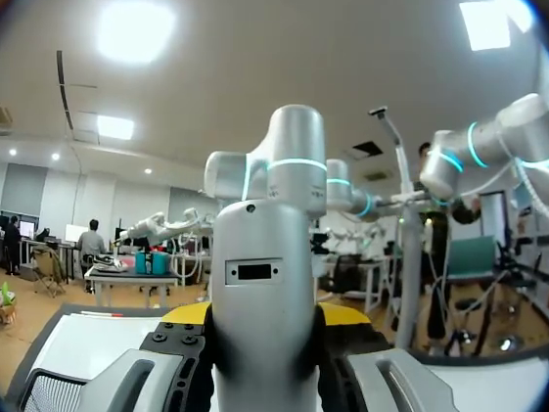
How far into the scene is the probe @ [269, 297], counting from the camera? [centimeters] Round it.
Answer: Around 8 centimeters.
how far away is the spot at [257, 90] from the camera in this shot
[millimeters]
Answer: Around 2056 millimeters.
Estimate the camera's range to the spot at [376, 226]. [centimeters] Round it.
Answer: Around 314 centimeters.
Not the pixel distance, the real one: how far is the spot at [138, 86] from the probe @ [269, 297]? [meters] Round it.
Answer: Around 2.62 meters.
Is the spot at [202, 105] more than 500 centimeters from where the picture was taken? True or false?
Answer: False.
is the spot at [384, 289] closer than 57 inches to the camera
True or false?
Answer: False.
